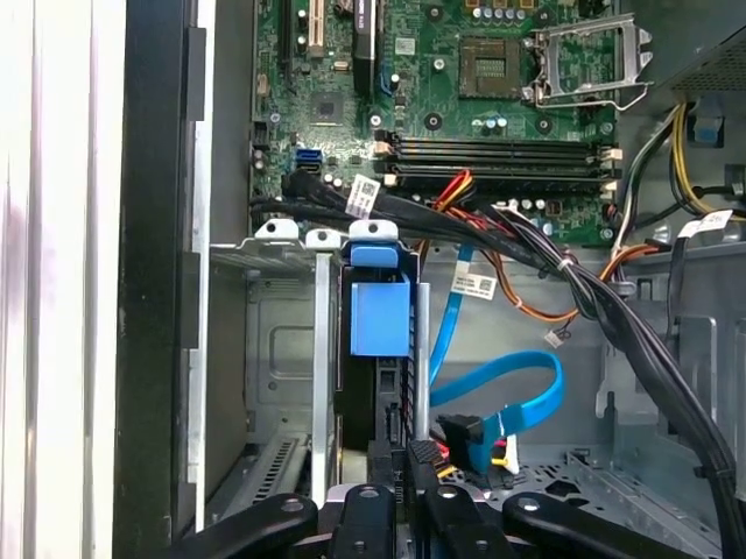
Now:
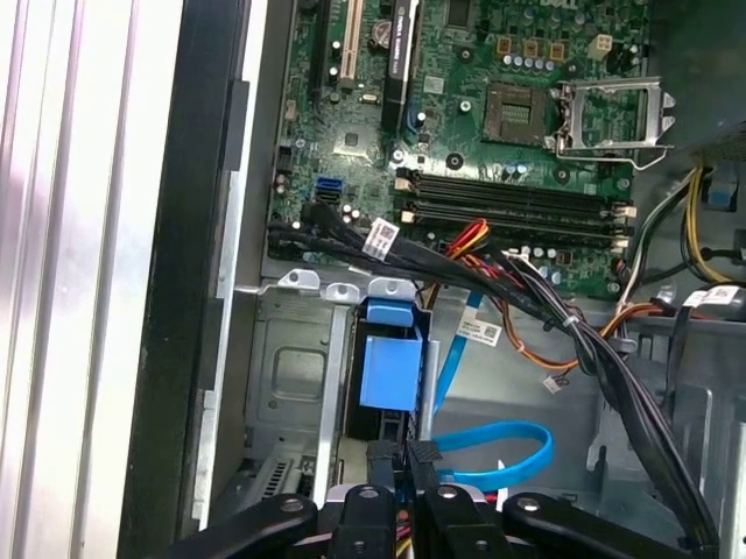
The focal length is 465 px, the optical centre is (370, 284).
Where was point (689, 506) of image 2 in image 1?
[702, 433]
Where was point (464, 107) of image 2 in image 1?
[438, 66]
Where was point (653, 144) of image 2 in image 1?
[633, 83]
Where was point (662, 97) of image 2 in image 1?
[638, 33]
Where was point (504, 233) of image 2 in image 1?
[490, 190]
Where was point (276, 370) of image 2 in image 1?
[273, 351]
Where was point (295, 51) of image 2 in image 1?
[261, 25]
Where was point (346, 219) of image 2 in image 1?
[328, 187]
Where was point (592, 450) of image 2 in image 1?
[600, 396]
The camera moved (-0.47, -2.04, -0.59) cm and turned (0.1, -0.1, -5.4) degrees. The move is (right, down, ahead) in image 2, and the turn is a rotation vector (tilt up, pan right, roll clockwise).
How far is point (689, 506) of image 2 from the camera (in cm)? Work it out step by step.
Same point in image 1: (702, 433)
Lens distortion: small
Corrected for the turn = (702, 433) rotated by (-0.1, 0.1, 5.4) degrees = (688, 465)
Parallax in y = 465 - 506 = -41 px
Pixels from centre = 465 - 284 = 181 px
Depth = (focal length × move down - pixels from centre × move ahead) / parallax = (465 × (-2.04) - 181 × (-0.59)) / (-41) = (-948.6 - (-106.79)) / (-41) = -841.81 / (-41) = 20.5 cm
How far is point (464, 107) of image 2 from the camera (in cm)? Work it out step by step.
Same point in image 1: (438, 66)
Lens distortion: small
Corrected for the turn = (438, 66) rotated by (-0.1, 0.1, 5.4) degrees = (459, 74)
Parallax in y = 74 - 107 = -33 px
Pixels from centre = 74 - 284 = -210 px
Depth = (focal length × move down - pixels from centre × move ahead) / parallax = (465 × (-2.04) - (-210) × (-0.59)) / (-33) = (-948.6 - 123.9) / (-33) = -1072.5 / (-33) = 32.5 cm
